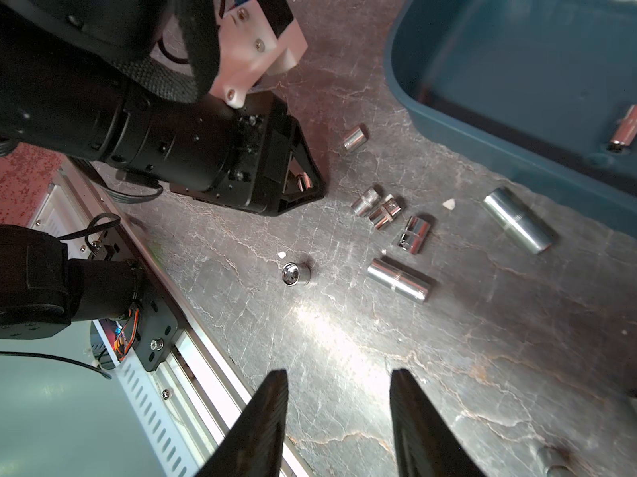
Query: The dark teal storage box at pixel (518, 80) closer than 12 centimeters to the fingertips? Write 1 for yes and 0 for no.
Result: 0
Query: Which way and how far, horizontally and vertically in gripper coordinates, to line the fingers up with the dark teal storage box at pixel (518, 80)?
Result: 14.0 centimeters right / 9.5 centimeters up
